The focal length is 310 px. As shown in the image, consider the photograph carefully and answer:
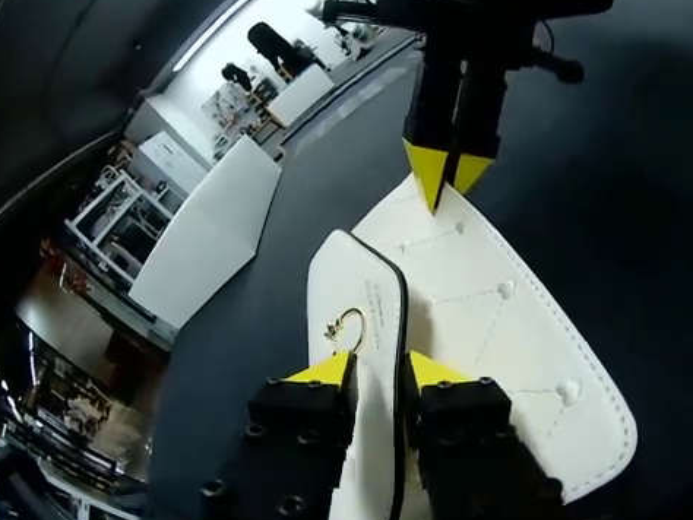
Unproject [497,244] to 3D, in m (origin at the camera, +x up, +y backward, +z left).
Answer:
(0.006, -0.121, -0.064)

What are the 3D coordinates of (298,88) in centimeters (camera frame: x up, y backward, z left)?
(87.8, -141.2, 26.4)

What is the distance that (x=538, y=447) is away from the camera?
69 mm

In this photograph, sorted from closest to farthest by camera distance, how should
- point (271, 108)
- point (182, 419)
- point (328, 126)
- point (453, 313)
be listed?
point (453, 313), point (182, 419), point (328, 126), point (271, 108)

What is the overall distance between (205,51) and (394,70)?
17.840ft

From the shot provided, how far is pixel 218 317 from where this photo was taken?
19.16 inches

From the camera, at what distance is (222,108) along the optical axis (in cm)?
480.1

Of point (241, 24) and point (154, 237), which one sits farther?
point (241, 24)

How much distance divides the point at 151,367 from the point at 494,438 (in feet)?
14.425

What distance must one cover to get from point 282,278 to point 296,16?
213.63 inches

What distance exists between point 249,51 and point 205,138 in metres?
1.785

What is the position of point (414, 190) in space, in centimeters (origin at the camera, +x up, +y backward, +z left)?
(4.5, -19.3, -4.4)

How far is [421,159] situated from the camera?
15.9 cm

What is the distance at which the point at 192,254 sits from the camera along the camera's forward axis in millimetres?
507

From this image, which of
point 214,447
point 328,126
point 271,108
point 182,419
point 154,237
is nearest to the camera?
point 214,447

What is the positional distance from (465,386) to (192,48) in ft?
20.502

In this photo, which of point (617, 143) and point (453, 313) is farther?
point (617, 143)

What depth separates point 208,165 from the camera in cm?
493.1

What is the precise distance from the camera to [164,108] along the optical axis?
4.535 meters

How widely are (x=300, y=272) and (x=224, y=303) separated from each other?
215mm

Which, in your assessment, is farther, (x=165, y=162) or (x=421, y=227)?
(x=165, y=162)

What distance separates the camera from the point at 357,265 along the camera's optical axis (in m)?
0.179

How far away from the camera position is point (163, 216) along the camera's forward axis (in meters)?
3.657
